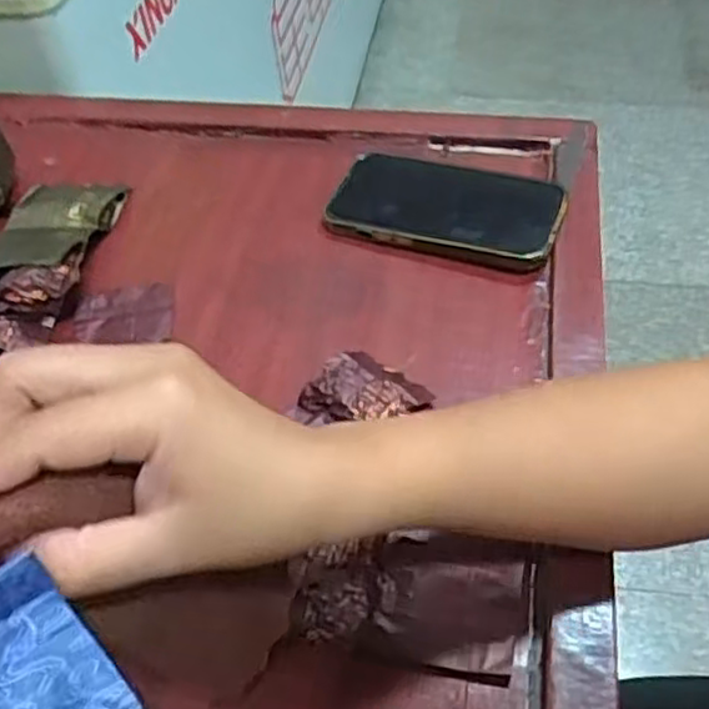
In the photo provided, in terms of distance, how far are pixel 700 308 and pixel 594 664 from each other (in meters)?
1.26

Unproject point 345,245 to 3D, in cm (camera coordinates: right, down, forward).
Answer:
(-0.5, -7.2, 54.4)

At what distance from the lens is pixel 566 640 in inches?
13.76

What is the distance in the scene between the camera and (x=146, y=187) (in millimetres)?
595

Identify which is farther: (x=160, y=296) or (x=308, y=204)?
(x=308, y=204)

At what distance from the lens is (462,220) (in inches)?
20.71

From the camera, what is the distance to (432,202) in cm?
53.2

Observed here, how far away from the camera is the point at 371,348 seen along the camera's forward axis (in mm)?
481

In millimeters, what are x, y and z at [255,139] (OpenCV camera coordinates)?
(-73, -160, 623)

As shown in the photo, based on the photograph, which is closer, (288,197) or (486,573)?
(486,573)

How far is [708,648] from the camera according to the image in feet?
3.55

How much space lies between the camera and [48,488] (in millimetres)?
274

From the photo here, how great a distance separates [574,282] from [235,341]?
0.669 ft

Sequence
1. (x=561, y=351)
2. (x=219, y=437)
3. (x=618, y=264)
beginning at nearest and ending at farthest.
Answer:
(x=219, y=437)
(x=561, y=351)
(x=618, y=264)

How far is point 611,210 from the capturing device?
1637mm

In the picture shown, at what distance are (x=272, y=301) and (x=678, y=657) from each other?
2.828 feet

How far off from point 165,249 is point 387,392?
201 mm

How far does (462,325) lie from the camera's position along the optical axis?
1.606ft

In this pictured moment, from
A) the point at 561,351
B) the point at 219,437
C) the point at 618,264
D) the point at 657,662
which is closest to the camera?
the point at 219,437

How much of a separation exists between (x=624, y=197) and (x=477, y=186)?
1246 mm

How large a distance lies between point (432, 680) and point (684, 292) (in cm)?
130.2

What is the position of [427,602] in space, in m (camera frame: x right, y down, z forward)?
(0.033, 0.111, 0.379)
